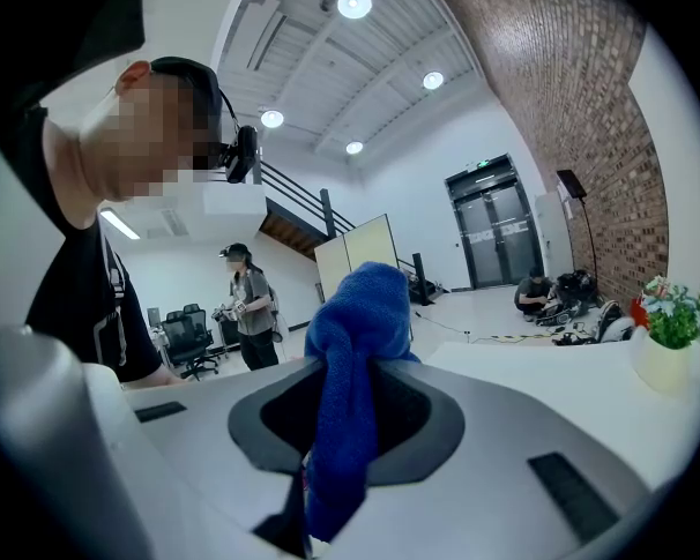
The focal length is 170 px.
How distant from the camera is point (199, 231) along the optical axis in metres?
2.83

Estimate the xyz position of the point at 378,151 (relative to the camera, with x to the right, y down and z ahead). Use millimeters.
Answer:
(1077, -4820, 5587)

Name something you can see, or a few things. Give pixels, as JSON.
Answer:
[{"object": "blue cloth", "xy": [348, 373]}]

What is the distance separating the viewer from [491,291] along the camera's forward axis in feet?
12.28

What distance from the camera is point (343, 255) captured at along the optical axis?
3149 mm

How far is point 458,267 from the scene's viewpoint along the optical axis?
4.64 meters

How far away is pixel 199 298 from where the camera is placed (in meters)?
3.27

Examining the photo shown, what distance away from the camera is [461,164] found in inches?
150.92

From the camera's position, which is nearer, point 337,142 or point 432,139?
point 432,139

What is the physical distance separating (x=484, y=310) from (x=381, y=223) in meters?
2.50

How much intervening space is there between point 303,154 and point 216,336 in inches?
241.90

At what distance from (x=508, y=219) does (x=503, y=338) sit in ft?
11.88

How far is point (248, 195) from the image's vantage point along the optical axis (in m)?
2.83

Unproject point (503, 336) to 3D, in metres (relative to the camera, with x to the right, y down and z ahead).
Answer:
(1.903, 0.727, 1.720)

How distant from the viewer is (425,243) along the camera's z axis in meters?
5.18

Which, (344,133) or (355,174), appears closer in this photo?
(344,133)

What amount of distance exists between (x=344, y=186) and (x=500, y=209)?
205.71 inches
